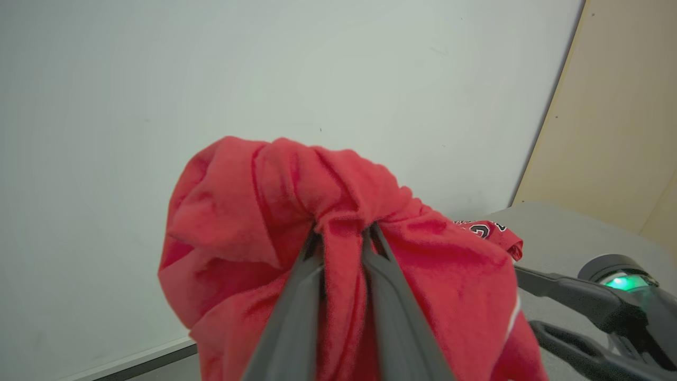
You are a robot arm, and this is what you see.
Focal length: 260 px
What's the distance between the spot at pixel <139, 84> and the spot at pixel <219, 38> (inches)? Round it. Roughly 6 inches.
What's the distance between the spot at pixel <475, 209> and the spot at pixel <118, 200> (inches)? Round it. Roughly 56 inches.
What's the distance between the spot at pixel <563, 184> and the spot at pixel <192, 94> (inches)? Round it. Roughly 59 inches.
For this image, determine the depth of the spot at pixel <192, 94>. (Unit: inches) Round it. Depth: 19 inches.
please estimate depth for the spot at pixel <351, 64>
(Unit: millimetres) About 649 millimetres.
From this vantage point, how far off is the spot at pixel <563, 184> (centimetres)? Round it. It's about 118 centimetres away.
